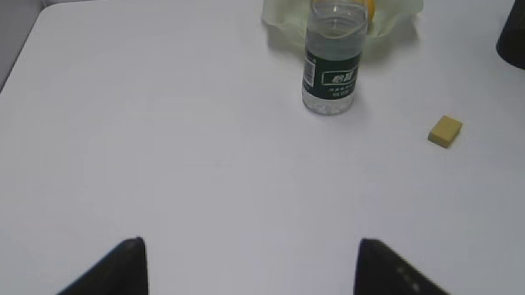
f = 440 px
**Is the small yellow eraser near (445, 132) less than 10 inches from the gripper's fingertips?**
nope

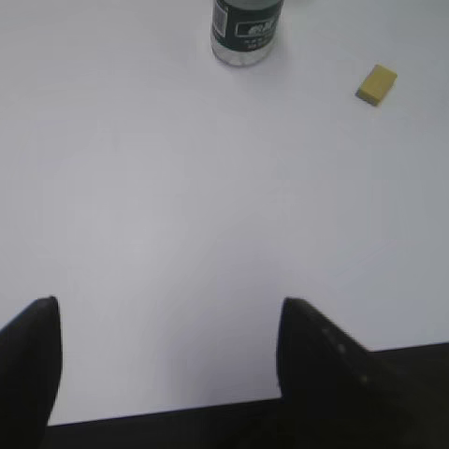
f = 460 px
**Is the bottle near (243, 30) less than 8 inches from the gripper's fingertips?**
nope

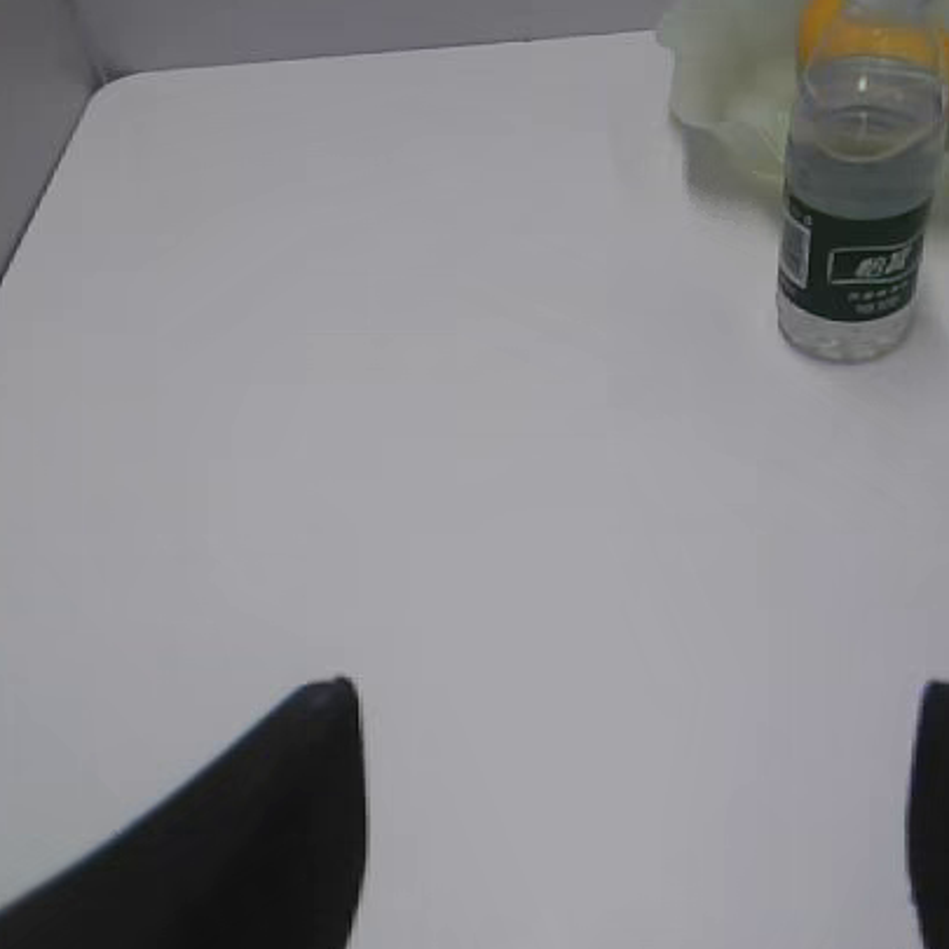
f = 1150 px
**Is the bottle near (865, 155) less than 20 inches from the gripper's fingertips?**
yep

